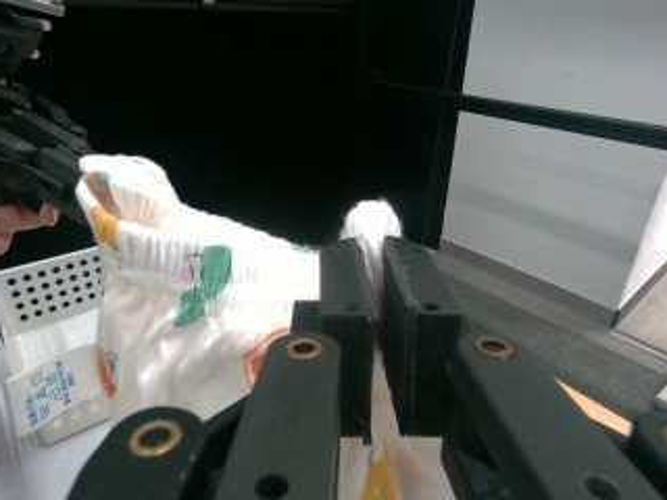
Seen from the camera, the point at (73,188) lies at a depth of 18.9 centimeters.
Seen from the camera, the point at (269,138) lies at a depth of 135.2 centimeters.
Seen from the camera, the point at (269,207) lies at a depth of 145.2 centimeters.
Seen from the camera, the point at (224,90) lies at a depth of 119.1 centimeters.
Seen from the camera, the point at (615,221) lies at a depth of 151.4 centimeters.
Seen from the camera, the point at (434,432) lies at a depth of 7.9 centimeters.
